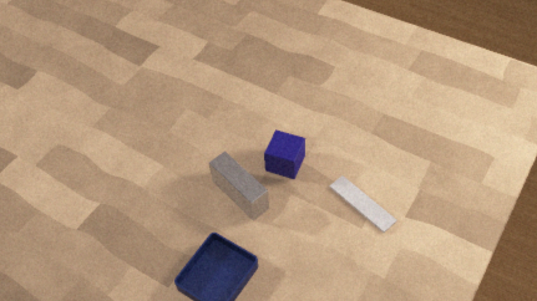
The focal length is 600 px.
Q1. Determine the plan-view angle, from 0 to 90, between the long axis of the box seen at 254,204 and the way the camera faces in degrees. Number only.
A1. 39

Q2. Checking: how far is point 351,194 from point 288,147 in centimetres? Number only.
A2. 11.8

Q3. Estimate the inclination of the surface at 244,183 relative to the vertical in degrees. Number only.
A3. 90

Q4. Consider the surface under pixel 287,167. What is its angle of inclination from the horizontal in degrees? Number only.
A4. 89

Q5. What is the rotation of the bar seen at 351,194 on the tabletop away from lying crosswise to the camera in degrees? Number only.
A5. 48

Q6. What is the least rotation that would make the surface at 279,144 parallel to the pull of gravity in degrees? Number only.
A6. 90

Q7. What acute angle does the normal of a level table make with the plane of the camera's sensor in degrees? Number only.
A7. 53

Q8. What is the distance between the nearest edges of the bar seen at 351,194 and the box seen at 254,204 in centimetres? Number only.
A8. 9.8

